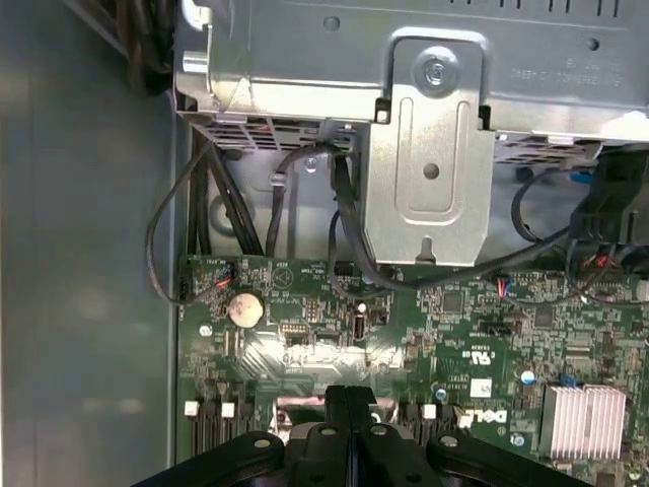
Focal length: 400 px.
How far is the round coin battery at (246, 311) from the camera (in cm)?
23.3
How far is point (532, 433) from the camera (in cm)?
25.5
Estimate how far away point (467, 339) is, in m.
0.247
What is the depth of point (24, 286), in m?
0.108
